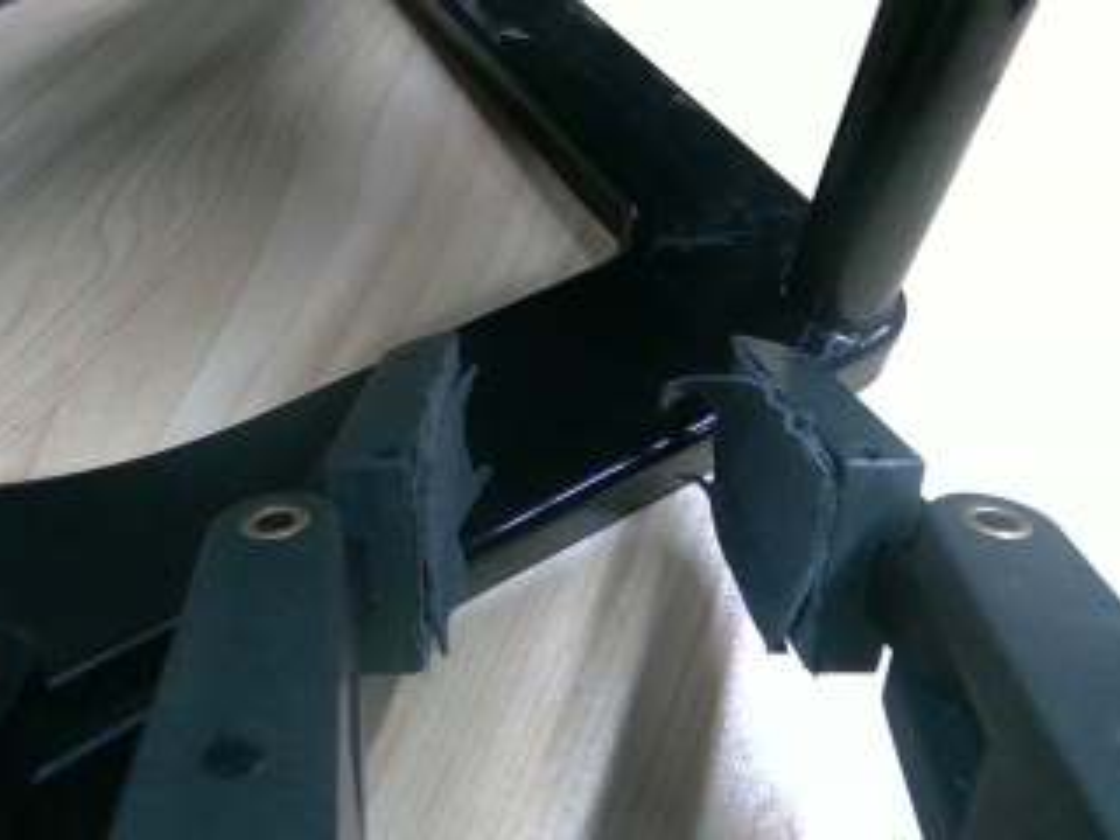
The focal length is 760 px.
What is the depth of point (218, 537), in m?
0.071
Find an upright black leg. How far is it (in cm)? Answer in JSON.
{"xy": [887, 159], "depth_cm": 9.0}
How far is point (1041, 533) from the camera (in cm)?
7.0
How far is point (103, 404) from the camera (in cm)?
13.7
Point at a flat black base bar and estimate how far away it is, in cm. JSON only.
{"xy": [572, 435], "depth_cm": 10.2}
